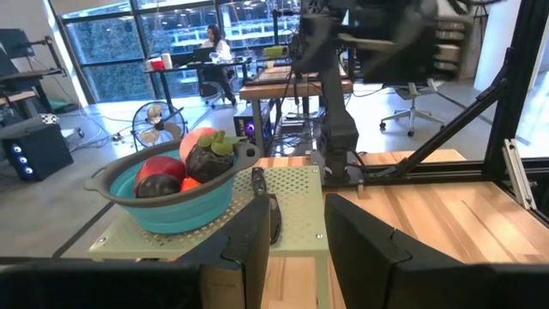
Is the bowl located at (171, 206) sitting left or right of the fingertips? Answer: Left, no doubt.
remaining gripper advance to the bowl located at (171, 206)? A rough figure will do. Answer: 7 inches.
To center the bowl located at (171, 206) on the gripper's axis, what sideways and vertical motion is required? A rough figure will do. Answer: Move the gripper 5 inches to the left and 4 inches down.
